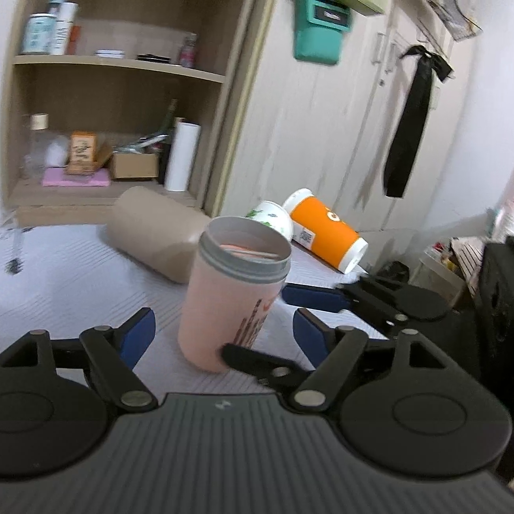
<question>Would a person facing the camera see the orange paper cup at pixel x=319, y=229 to the left of the pink cup at pixel x=233, y=290?</question>
<answer>yes</answer>
<question>Where should a robot be, left or right of the pale grey patterned cloth at pixel x=73, y=284, to push it away from the side edge of the picture it's nearest?</question>
<answer>left</answer>
<question>If a pointer moved straight across the picture from right to left, would it pass the pink cup at pixel x=233, y=290 before the orange paper cup at pixel x=319, y=229?</question>
<answer>no</answer>
<question>With +z pointing forward from the camera, does the orange paper cup at pixel x=319, y=229 have the lesser z coordinate compared with the pink cup at pixel x=233, y=290?</question>
<answer>no</answer>
